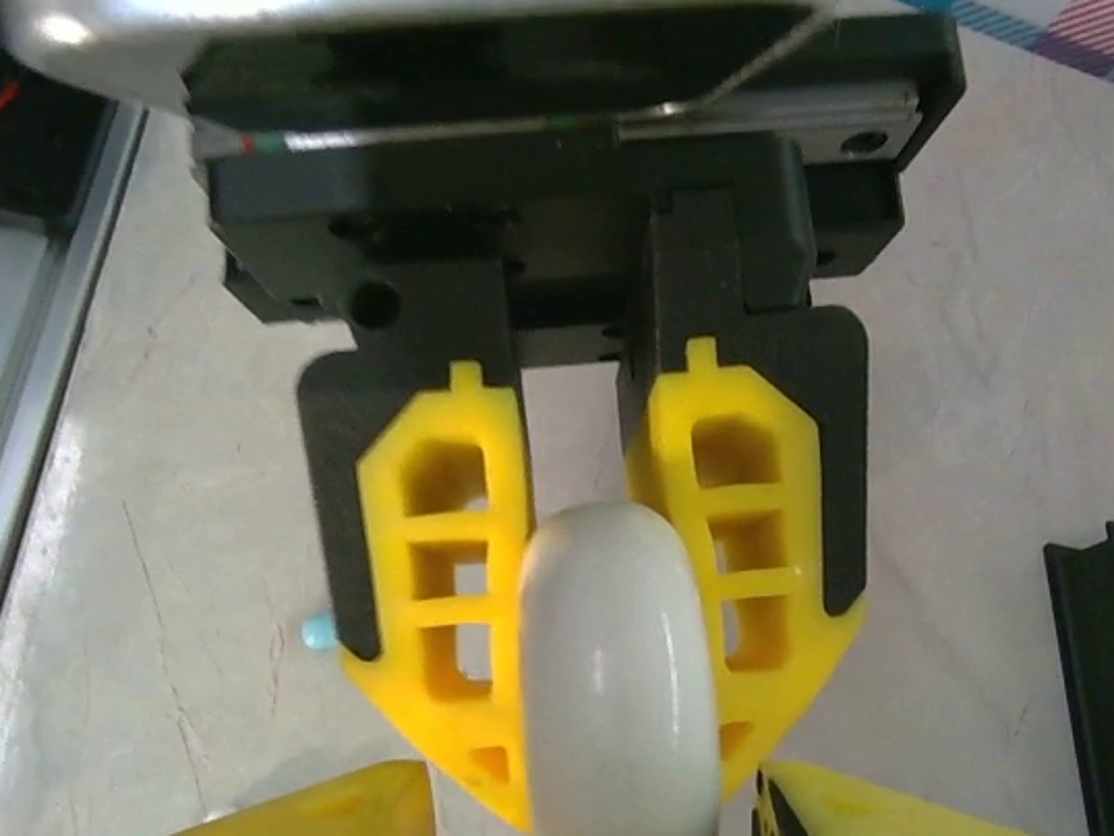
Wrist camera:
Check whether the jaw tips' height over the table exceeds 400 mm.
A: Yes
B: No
B

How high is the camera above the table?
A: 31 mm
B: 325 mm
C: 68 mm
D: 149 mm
B

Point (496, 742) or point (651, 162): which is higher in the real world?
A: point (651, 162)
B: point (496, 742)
A

